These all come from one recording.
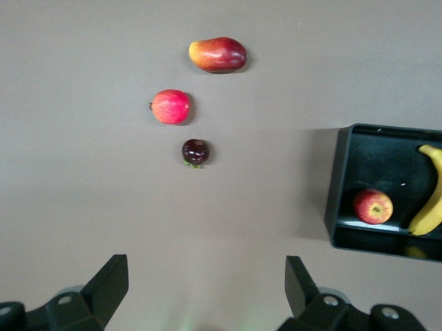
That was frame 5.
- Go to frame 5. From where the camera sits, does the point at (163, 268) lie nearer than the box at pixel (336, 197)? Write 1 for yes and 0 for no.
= 0
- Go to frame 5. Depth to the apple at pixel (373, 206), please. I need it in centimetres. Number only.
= 52.8
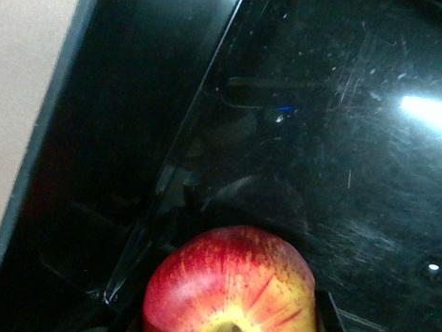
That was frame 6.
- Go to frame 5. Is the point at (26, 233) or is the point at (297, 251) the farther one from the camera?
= point at (26, 233)
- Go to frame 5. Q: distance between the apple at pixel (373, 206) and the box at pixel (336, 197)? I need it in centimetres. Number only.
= 7.9
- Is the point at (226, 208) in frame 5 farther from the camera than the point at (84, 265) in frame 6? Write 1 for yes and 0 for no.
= 1
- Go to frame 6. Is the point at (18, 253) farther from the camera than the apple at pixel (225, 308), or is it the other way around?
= apple at pixel (225, 308)
